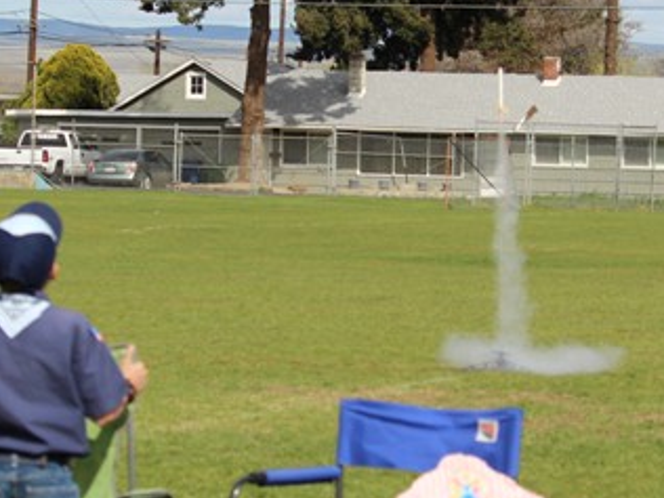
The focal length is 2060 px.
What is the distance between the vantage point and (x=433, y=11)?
246ft

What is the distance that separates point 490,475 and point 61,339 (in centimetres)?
134

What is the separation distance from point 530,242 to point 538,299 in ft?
42.5

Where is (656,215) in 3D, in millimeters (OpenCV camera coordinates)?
(7703, -797, 48681)

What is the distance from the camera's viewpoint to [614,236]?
37483 millimetres

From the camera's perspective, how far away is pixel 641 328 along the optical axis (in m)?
18.5

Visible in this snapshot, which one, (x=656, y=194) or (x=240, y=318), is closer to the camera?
(x=240, y=318)

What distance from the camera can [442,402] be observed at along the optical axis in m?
13.1

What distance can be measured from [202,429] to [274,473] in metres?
5.55

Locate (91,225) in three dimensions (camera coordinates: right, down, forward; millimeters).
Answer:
(-4150, -400, 35578)

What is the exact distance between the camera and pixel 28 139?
214 ft

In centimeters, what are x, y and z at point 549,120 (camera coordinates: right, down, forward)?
(744, -438, 7017)

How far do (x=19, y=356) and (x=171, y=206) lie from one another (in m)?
38.8

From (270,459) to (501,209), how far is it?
5.35 m

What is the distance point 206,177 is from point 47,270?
59843 mm

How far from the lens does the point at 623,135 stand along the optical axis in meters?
65.5

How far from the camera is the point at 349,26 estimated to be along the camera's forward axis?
6884 cm

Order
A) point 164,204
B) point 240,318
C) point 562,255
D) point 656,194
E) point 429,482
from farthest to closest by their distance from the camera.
1. point 656,194
2. point 164,204
3. point 562,255
4. point 240,318
5. point 429,482

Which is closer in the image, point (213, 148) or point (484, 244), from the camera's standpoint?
point (484, 244)

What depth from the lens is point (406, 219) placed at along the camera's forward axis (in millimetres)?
41977

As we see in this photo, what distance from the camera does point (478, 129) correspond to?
69.2 m

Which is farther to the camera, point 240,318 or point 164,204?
point 164,204

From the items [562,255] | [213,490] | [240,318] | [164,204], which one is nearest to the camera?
[213,490]
